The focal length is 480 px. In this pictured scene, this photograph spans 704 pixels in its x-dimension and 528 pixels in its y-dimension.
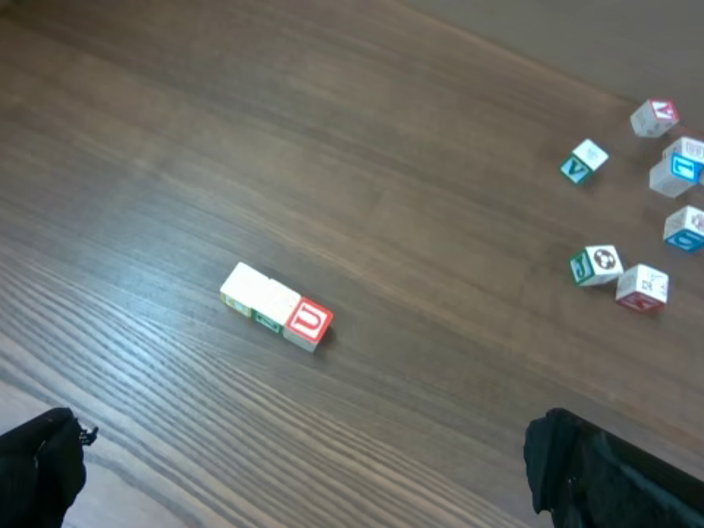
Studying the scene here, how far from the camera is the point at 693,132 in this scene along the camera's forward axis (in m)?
0.607

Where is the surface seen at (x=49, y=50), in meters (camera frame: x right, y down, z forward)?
(-0.324, -0.229, 0.481)

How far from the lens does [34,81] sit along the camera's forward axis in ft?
1.518

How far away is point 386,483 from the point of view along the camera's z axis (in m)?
0.375

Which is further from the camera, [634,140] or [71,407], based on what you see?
[634,140]

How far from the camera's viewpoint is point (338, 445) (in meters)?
0.379

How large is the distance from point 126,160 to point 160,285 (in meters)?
0.136

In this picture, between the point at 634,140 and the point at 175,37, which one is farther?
the point at 634,140

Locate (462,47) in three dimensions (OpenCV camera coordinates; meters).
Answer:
(0.134, -0.264, 0.592)

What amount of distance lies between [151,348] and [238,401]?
3.31 inches

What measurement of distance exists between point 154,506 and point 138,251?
0.686ft

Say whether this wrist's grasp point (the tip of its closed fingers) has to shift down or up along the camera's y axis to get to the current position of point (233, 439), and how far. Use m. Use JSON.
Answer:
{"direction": "down", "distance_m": 0.103}

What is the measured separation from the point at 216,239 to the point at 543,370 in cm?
31.8

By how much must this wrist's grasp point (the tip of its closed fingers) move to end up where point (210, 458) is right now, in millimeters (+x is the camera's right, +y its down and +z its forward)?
(-100, 116, 262)

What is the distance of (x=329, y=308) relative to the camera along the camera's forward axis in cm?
42.4

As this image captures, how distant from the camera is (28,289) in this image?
0.379 m

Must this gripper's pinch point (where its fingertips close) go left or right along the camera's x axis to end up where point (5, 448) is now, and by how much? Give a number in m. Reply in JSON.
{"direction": "left", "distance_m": 0.046}

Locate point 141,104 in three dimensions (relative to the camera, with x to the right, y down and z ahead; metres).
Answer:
(-0.217, -0.164, 0.474)

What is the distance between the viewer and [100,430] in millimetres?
349

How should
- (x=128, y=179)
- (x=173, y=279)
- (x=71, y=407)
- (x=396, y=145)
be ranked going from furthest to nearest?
(x=396, y=145) > (x=128, y=179) > (x=173, y=279) > (x=71, y=407)

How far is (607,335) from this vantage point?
467 millimetres

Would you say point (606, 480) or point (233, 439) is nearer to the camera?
point (606, 480)

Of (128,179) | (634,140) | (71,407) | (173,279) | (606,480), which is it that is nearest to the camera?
(606,480)

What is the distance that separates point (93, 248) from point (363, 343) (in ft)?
0.829

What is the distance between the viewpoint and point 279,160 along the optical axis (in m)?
0.477

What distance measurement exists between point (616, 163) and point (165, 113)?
1.635 ft

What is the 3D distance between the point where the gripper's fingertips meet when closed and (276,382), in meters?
0.306
